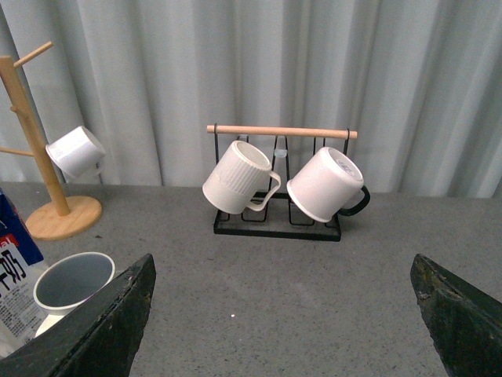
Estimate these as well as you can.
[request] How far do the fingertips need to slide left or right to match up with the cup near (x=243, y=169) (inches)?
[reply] 0.8 left
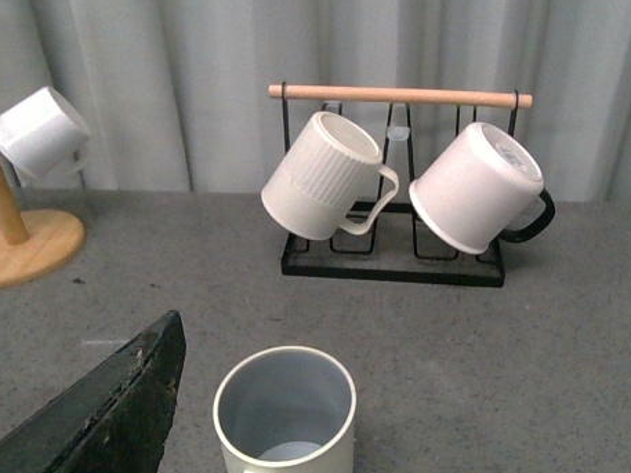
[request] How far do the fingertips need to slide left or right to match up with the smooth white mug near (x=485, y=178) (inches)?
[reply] 4.0 right
